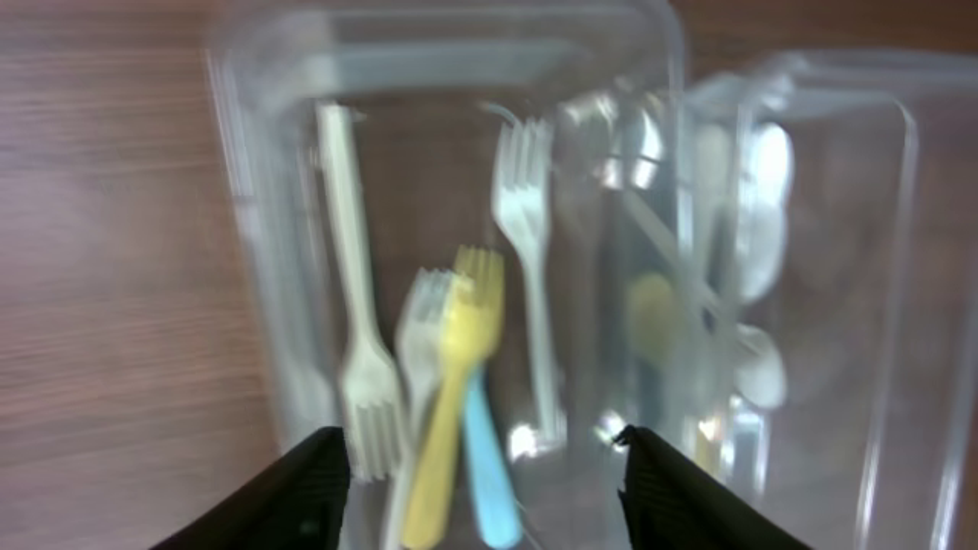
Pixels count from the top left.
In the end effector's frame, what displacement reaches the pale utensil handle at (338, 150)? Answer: 2.6 inches left, 1.0 inches up, 5.9 inches forward
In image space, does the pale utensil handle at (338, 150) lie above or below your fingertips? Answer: above
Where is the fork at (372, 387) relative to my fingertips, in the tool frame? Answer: 2.3 inches left, 3.3 inches down, 4.8 inches forward
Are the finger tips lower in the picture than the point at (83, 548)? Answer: no
